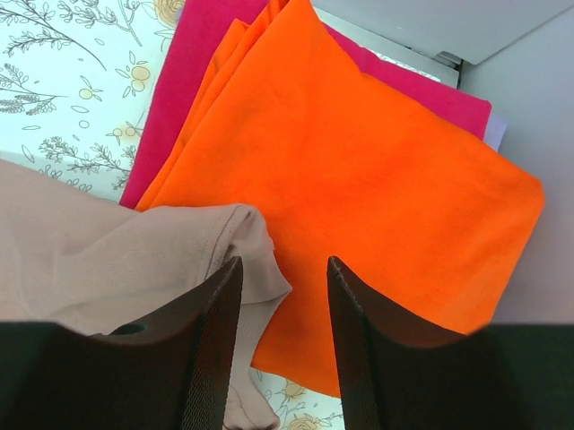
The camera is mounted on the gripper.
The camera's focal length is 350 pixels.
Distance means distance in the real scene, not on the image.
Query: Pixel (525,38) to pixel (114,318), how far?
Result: 15.6 inches
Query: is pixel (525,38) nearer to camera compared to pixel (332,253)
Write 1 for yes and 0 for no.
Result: 0
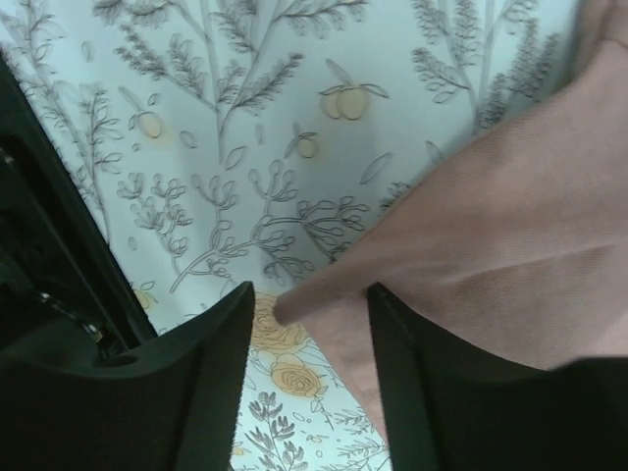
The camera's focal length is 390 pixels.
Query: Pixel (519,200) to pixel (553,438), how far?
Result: 3.2 inches
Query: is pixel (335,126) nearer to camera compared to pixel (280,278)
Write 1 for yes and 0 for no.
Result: 1
